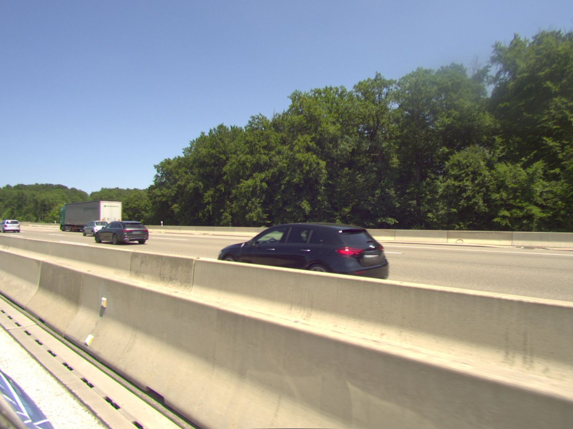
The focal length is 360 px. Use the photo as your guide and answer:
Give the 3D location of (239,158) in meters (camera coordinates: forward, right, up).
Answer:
(60.35, -7.99, 9.16)

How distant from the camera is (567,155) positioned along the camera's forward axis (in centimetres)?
3588

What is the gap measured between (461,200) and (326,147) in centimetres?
2126

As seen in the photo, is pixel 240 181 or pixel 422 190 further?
pixel 240 181

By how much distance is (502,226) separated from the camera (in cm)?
3523

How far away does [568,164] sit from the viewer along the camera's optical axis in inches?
1445

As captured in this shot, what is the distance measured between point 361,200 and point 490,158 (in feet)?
62.2

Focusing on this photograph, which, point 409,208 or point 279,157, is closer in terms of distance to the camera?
point 279,157

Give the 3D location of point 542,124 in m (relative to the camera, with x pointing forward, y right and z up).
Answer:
(36.07, 26.27, 8.96)

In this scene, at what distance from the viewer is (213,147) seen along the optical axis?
255 ft

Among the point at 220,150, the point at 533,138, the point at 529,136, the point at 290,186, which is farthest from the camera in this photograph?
the point at 220,150

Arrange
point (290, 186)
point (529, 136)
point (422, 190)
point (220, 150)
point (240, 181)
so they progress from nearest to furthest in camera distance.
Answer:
1. point (529, 136)
2. point (422, 190)
3. point (290, 186)
4. point (240, 181)
5. point (220, 150)

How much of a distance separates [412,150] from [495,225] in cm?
1806

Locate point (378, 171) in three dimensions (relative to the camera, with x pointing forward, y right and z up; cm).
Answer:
(5394, 1398, 635)

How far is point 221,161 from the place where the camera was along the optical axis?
71.4 metres

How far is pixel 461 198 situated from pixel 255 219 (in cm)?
2981

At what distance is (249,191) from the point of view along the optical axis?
56402 millimetres

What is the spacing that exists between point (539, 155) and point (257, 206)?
37790mm

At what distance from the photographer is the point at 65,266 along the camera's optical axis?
1043cm

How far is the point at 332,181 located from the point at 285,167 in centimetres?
810

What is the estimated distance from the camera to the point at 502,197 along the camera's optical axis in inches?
1372

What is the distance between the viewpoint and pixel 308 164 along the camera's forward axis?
168ft

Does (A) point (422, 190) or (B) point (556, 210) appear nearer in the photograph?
(B) point (556, 210)
